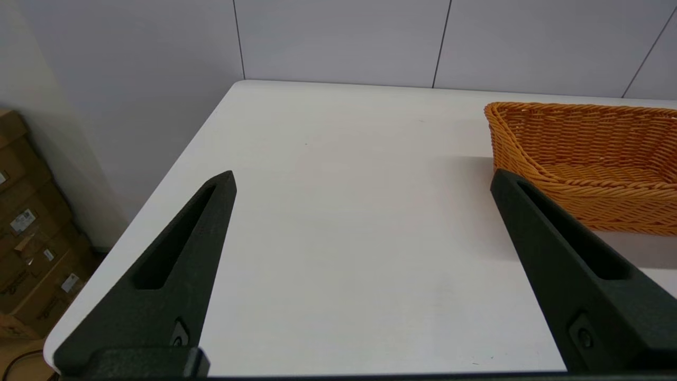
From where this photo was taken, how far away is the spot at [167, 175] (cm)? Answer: 44.9 cm
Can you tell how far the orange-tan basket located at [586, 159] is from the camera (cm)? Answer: 52.8 cm
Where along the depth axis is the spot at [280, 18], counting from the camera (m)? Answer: 0.628 m
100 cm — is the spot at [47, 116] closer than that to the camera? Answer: Yes
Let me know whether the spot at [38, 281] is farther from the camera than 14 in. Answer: Yes
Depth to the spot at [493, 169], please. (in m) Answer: 0.515 m
